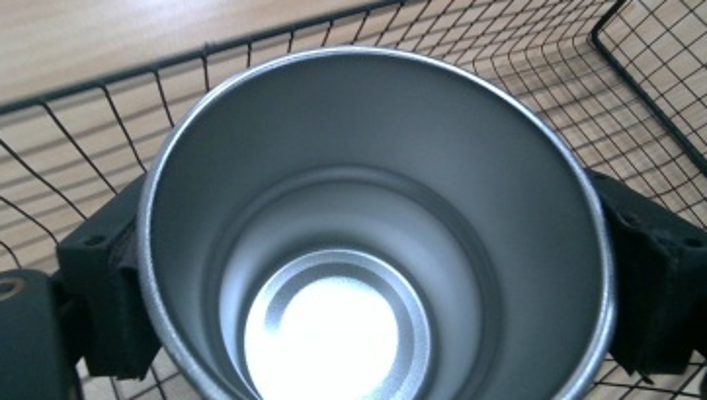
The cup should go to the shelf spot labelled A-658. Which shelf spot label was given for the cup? The cup should go to the shelf spot labelled A-658.
Work out how far pixel column 153, row 16 is from the camera's viewpoint. Reply in plain English. In this image, the depth of pixel column 153, row 16 is roughly 0.207 meters.
The shiny steel cup near column 370, row 250 from pixel column 606, row 86, distance? Reply in plain English. The distance of the shiny steel cup near column 370, row 250 from pixel column 606, row 86 is about 0.212 meters.
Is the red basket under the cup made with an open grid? The basket does have an open grid, but it is black rather than red.
Okay, pixel column 563, row 47 versus the shiny steel cup near column 370, row 250: which one's closer to the camera? Reply in plain English. Measured from the camera, the closer of pixel column 563, row 47 and the shiny steel cup near column 370, row 250 is the shiny steel cup near column 370, row 250.
What depth would a depth sensor at the camera report for pixel column 370, row 278? Reply in plain English. Pixel column 370, row 278 appears at a camera distance of 0.120 meters.
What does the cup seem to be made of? It seems to be made of metal, probably steel.
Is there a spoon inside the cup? No, there isn't.
